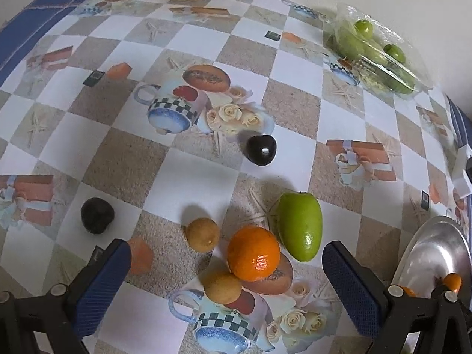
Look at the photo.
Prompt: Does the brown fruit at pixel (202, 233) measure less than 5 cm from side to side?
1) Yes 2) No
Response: 1)

